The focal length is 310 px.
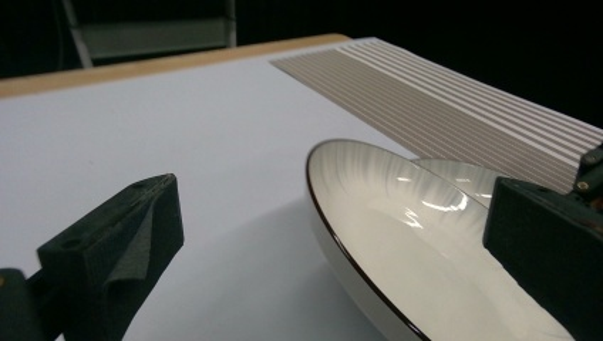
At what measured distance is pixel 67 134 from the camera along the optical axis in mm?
293

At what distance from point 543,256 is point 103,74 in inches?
18.78

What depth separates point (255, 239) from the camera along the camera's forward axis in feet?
0.742

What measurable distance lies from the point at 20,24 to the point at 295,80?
4.633 ft

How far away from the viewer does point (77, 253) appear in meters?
0.052

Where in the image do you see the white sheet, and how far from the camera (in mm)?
[142,135], 305 mm

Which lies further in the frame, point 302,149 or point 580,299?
point 302,149

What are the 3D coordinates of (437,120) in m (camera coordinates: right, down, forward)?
(0.180, -0.066, 0.403)

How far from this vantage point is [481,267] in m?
0.214

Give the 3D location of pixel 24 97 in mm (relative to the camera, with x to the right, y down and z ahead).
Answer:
(-301, -80, 334)

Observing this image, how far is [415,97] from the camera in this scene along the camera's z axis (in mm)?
448

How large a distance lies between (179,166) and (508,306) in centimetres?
27.1

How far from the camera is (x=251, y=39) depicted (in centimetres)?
175.6

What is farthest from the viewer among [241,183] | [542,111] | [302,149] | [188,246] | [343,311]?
[542,111]

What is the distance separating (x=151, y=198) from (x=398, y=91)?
1.445 ft

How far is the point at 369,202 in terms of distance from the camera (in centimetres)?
21.6

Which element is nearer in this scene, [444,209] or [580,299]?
[580,299]

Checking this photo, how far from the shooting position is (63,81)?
37.3 centimetres
